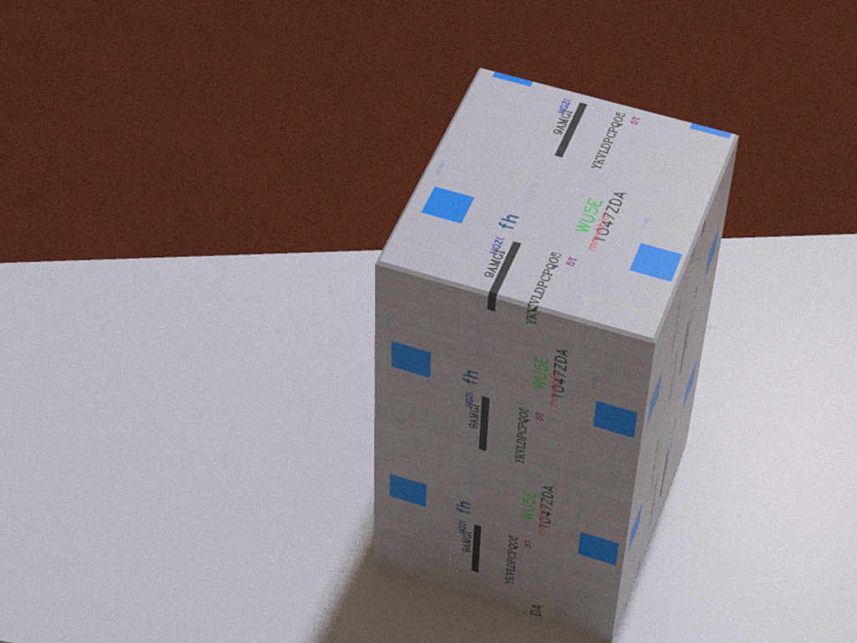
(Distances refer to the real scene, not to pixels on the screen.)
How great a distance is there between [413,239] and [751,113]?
1.198m

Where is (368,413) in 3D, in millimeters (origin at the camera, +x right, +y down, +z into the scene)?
(-17, 27, 648)

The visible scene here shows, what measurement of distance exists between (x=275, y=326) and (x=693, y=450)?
13.0cm

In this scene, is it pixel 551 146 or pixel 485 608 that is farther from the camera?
pixel 485 608

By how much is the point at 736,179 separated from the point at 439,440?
3.650ft

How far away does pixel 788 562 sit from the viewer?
0.616 metres

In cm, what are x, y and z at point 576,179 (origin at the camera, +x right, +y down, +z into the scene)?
(3.6, -3.4, 54.1)

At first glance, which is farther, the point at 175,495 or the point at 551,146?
the point at 175,495

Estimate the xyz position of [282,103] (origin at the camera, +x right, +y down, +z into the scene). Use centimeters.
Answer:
(-11.0, -16.4, 168.7)

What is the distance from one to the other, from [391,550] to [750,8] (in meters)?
1.238

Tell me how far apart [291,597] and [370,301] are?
11.0cm

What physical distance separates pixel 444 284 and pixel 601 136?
6.3 centimetres

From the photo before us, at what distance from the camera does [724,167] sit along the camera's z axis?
546 mm

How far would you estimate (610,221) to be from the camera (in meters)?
0.532

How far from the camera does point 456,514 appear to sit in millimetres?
580

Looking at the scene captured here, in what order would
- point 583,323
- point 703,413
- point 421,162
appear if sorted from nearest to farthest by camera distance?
point 583,323
point 703,413
point 421,162

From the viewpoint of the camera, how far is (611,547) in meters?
0.567

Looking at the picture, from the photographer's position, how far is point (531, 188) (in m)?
0.538

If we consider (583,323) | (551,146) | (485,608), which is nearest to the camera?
(583,323)

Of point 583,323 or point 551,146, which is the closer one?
point 583,323

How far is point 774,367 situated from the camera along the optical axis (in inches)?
26.10

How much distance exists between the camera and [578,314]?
1.678ft

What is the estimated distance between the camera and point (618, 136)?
551 mm
